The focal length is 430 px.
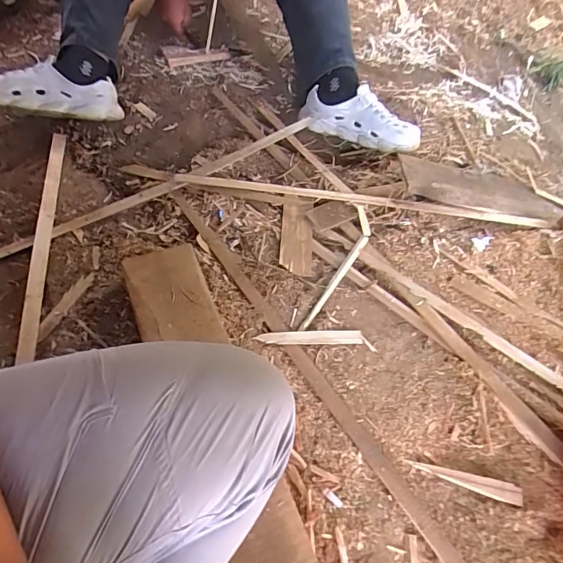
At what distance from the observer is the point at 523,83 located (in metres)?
1.354

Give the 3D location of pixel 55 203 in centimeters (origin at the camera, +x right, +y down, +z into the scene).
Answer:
(-42.9, -14.7, 81.5)

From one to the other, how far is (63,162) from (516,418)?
3.157 ft

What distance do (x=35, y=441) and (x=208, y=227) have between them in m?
0.531

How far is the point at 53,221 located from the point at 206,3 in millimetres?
879

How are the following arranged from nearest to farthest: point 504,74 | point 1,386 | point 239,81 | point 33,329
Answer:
1. point 1,386
2. point 33,329
3. point 239,81
4. point 504,74

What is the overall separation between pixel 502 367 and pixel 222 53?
39.87 inches

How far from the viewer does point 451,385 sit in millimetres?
687

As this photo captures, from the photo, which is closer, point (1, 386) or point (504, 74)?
point (1, 386)

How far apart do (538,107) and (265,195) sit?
3.353 ft

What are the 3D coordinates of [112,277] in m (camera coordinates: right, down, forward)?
(-0.295, -0.007, 0.751)

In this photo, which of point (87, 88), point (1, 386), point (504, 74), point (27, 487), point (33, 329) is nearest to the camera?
point (27, 487)

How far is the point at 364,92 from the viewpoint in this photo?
0.920 metres

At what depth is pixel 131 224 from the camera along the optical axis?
81.3 centimetres

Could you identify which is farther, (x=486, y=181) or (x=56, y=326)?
(x=486, y=181)

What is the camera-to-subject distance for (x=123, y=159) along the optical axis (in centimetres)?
90.4

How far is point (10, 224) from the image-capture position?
2.647 feet

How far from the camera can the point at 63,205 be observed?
826mm

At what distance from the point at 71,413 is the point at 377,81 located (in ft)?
3.639

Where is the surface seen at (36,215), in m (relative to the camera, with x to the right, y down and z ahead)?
(-0.462, -0.125, 0.810)

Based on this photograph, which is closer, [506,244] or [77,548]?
[77,548]

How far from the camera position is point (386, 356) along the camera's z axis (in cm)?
71.4

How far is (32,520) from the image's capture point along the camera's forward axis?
0.314 metres
